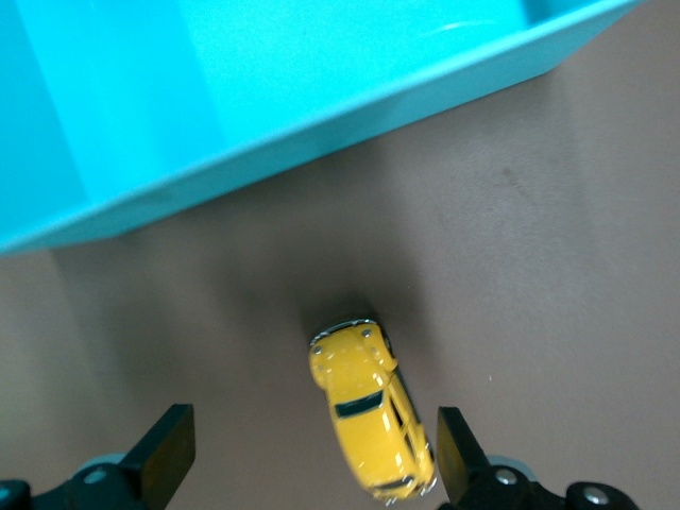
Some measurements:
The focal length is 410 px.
Input: Are my fingertips within 5 inches of the car at (371, 410)?
Output: Yes
